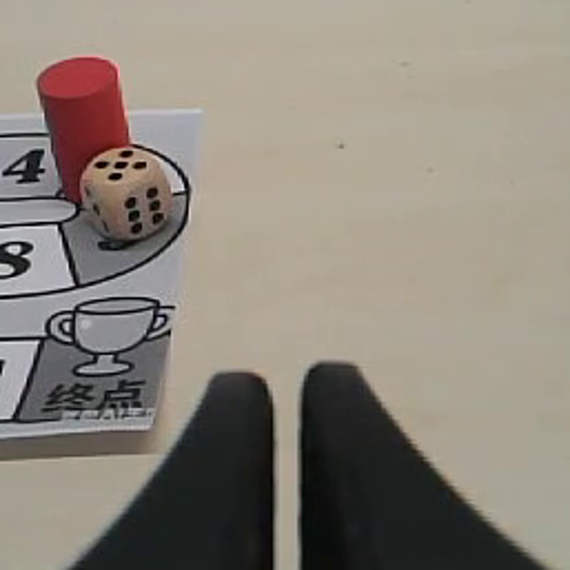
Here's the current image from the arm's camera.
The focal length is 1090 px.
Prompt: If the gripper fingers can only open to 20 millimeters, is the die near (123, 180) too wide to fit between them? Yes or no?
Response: Yes

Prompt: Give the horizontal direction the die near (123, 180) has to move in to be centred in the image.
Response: Right

